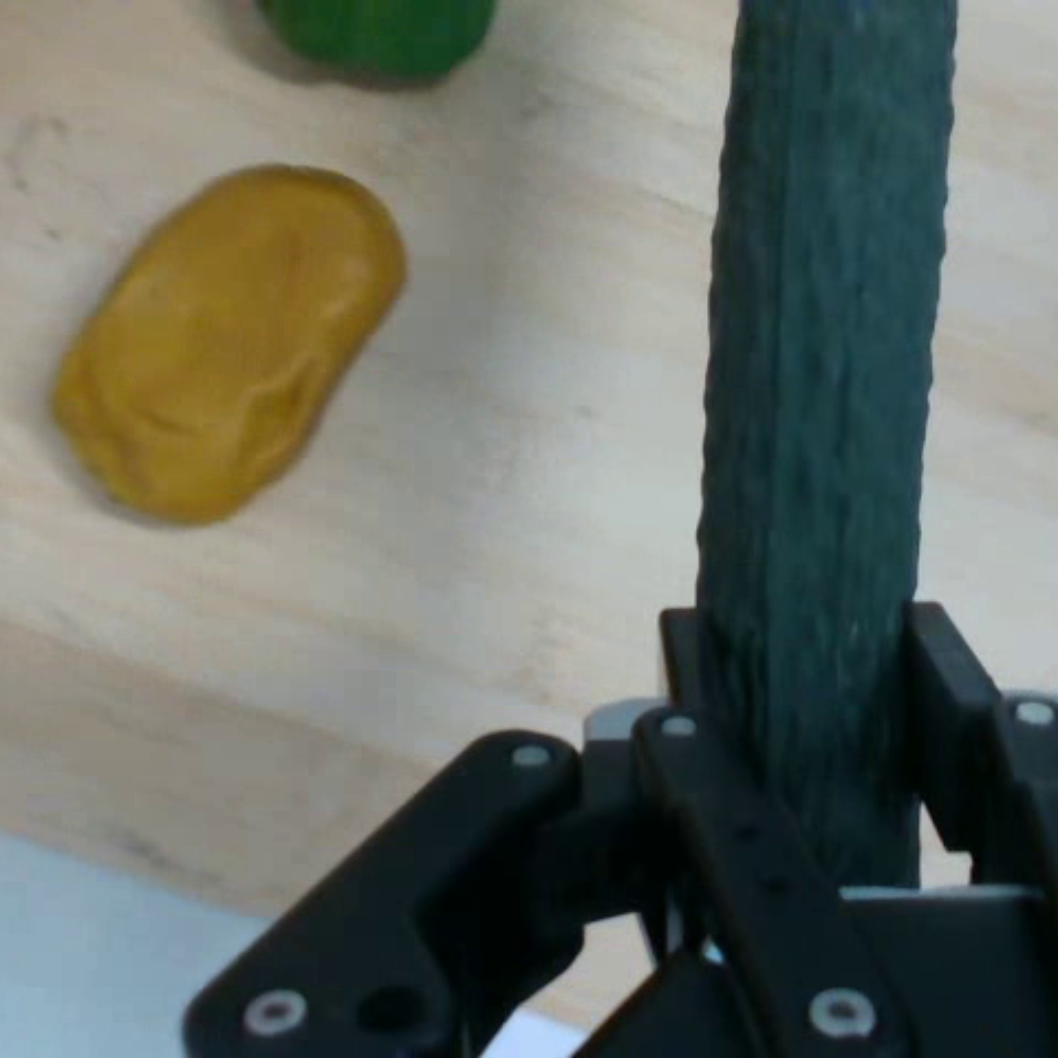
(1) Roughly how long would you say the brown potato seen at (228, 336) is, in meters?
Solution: About 0.091 meters.
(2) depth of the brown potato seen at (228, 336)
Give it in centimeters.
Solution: About 29.7 centimeters.
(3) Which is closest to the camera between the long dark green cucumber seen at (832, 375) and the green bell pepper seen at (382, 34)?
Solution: The long dark green cucumber.
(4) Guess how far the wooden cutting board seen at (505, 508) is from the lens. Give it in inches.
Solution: About 13.5 inches.
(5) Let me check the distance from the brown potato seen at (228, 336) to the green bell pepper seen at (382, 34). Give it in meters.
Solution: About 0.096 meters.
